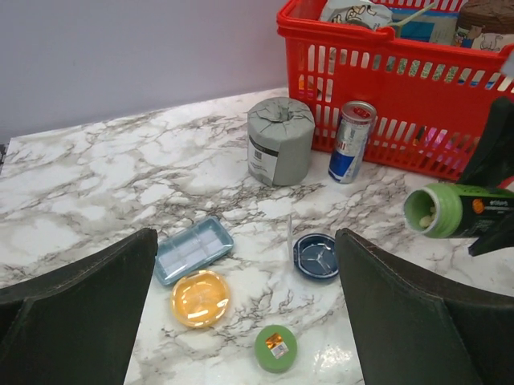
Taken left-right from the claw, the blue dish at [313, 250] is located 3.4 inches to the right.
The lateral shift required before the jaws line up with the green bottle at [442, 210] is 6.2 inches to the right.
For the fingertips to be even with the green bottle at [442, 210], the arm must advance 2.9 inches.
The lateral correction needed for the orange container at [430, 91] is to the right.
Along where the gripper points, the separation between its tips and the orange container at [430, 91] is 12.2 inches.
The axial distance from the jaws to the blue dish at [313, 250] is 5.9 inches.
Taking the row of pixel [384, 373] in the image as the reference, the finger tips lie above it.
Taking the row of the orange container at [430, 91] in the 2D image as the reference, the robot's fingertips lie below it.
